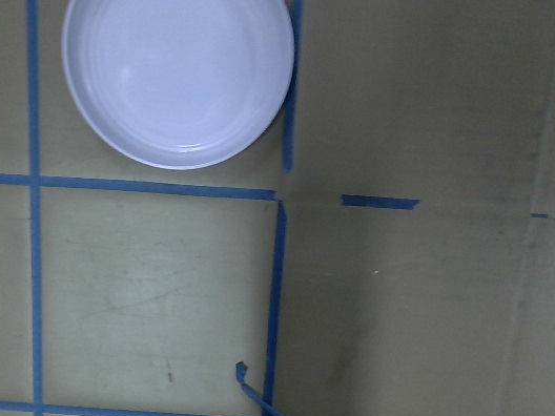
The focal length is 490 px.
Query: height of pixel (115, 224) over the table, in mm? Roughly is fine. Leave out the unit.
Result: 0
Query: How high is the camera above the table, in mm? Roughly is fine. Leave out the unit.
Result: 469
